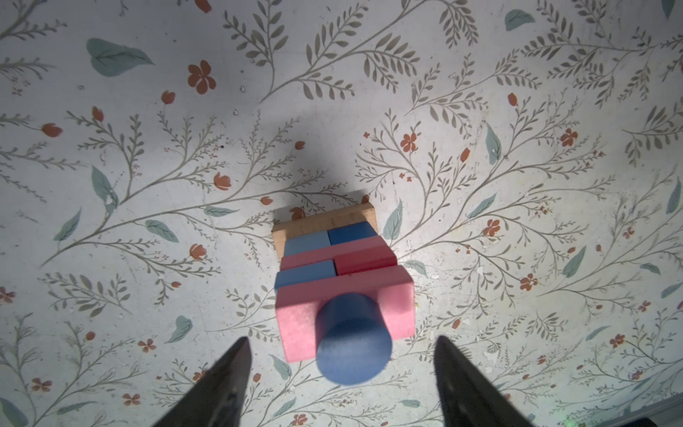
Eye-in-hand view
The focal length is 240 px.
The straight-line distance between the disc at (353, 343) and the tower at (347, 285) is 0.024m.
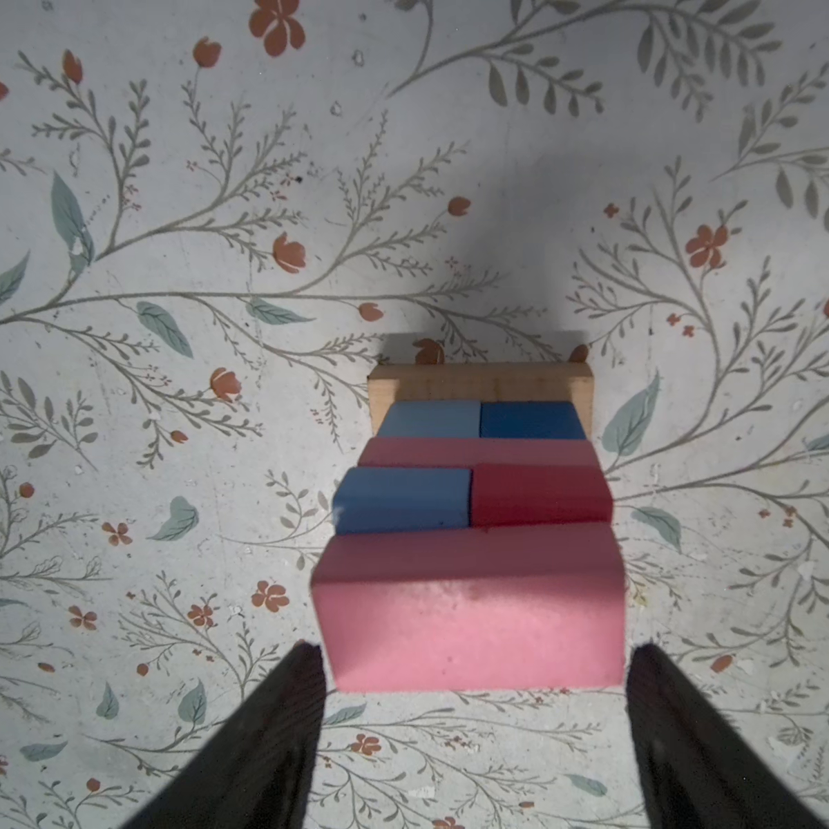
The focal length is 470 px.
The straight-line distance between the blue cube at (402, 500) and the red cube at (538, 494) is 0.029m.
